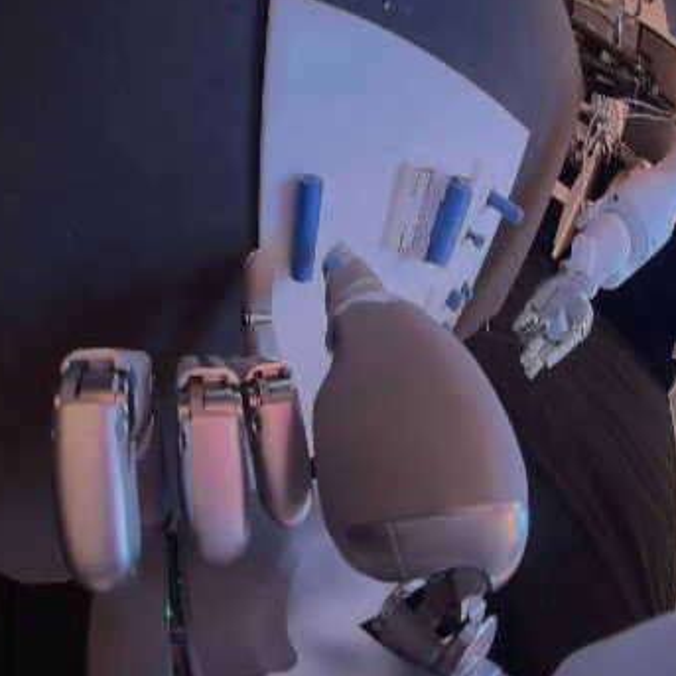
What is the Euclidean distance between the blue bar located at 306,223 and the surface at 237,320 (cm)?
about 6.4 centimetres
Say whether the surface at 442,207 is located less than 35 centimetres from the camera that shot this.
yes
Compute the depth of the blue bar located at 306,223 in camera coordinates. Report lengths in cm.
about 13.4 centimetres
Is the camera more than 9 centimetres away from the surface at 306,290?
yes
